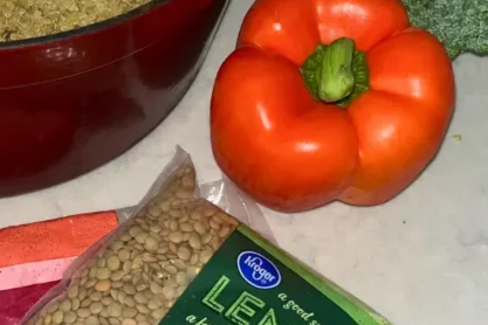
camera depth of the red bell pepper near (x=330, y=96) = 0.637 m.
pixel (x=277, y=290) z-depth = 0.614 m.
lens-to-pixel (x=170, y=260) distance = 0.618 m.
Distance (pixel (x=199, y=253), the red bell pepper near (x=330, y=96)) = 0.074 m.
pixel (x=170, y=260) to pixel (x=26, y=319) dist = 0.054 m.
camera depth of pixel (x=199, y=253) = 0.620 m.
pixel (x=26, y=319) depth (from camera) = 0.621 m.
